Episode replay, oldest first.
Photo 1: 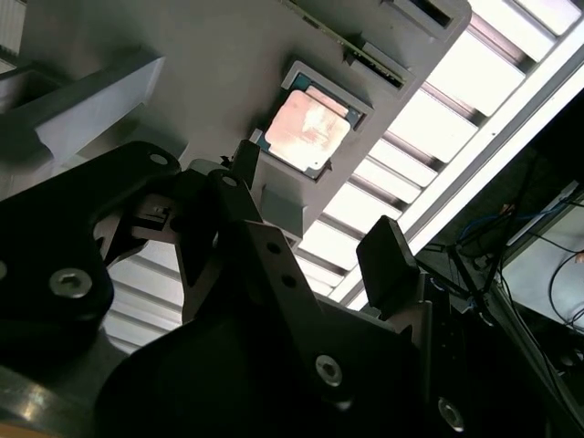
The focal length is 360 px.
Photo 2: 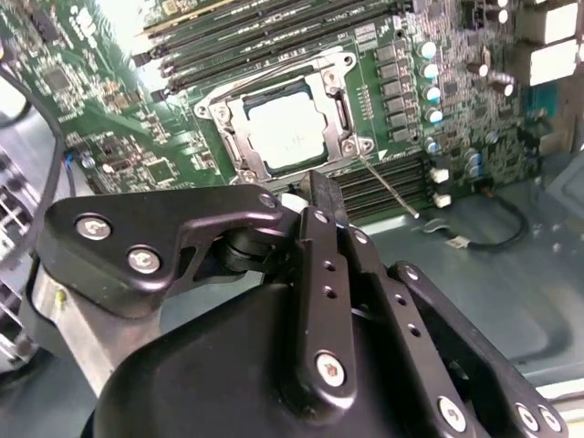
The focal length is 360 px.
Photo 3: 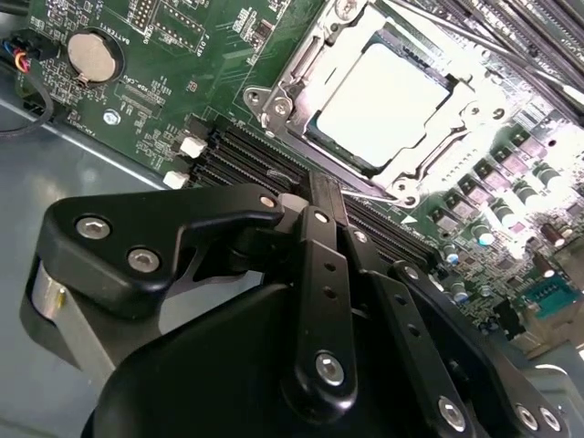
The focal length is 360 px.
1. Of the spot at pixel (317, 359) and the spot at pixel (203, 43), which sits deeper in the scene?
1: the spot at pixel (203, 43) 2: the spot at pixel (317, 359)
1
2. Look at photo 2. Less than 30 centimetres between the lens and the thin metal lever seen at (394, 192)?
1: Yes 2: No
1
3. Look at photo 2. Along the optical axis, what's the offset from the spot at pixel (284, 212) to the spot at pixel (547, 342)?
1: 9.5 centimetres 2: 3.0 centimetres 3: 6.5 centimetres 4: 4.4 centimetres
4
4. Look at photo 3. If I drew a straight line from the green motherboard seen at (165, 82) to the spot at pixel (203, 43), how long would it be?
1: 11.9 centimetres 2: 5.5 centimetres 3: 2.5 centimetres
3
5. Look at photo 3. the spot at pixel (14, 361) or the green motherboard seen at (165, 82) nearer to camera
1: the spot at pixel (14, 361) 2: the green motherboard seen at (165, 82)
2
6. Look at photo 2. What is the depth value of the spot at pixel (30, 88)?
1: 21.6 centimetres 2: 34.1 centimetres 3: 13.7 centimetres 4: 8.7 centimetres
1
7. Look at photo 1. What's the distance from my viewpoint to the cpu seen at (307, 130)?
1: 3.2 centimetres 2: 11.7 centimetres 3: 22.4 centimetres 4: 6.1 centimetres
3
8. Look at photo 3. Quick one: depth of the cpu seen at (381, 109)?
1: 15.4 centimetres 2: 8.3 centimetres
1
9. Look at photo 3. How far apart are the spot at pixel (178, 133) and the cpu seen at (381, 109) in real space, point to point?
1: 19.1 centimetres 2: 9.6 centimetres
2
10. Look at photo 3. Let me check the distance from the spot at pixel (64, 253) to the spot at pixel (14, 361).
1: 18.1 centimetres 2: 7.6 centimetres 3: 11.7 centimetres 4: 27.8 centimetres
4
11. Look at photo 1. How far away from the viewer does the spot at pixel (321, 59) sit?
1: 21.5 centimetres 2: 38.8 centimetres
1
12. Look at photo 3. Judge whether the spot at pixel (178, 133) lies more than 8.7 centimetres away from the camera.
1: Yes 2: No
1
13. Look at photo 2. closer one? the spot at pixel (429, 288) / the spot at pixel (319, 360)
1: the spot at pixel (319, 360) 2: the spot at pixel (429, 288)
1
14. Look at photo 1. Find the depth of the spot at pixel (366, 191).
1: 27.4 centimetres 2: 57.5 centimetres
1
